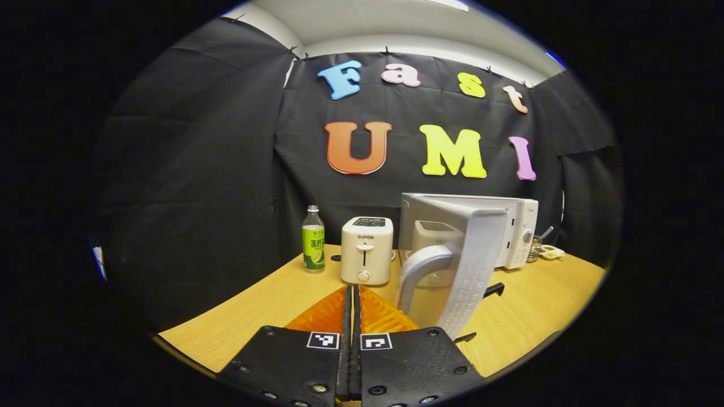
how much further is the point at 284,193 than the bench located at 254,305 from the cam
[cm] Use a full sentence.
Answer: From the camera, the point at 284,193 is more distant than the bench located at 254,305 by 56.0 cm.
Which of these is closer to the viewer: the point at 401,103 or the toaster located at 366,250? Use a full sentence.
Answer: Of the point at 401,103 and the toaster located at 366,250, nearest the camera position is the toaster located at 366,250.
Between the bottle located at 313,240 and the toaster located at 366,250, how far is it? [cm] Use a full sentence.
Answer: Between the toaster located at 366,250 and the bottle located at 313,240, the distance is 15.5 cm.
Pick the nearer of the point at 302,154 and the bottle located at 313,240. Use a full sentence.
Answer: Of the two, the point at 302,154 and the bottle located at 313,240, the one nearest the camera is the bottle located at 313,240.
